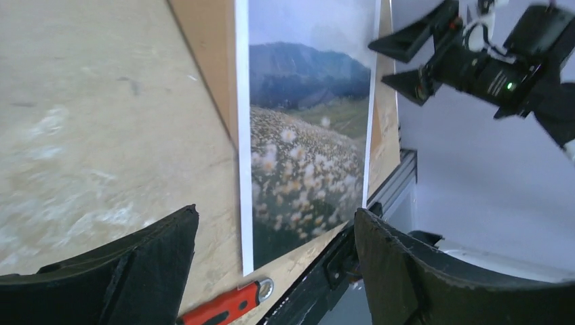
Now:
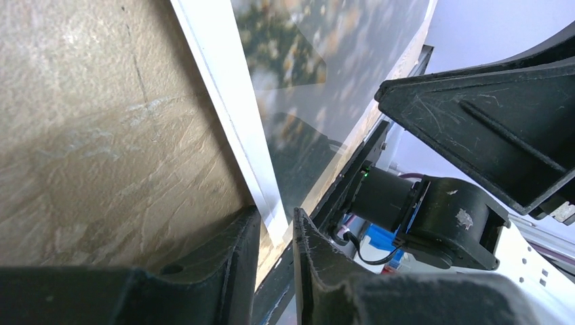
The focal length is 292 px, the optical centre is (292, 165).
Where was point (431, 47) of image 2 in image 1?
[415, 150]
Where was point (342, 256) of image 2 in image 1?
on the gripper
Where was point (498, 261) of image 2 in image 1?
hidden
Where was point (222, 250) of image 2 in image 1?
on the gripper
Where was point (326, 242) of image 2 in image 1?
on the gripper
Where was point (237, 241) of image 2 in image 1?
on the gripper
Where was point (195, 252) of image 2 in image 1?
on the gripper
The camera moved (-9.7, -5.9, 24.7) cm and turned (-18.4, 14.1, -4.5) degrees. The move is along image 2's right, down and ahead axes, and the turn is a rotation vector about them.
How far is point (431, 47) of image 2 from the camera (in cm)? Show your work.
Match in image 1: (415, 150)
Lens distortion: small
Corrected for the turn = (415, 150) rotated by (18.4, -14.1, 4.5) degrees = (346, 62)
Shift in x = 346 − 431 = -85 px
Pixels from centre = 346 − 292 = 54 px
Depth = (focal length × move right − pixels from centre × move ahead) ÷ shift = (292 × (-9.7) − 54 × 24.7) ÷ (-85) = (-2832.4 − 1333.8) ÷ (-85) = -4166.2 ÷ (-85) = 49.0 cm
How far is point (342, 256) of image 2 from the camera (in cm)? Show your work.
Match in image 1: it moves with the camera, so can't triangulate
Depth ≈ 8.7 cm
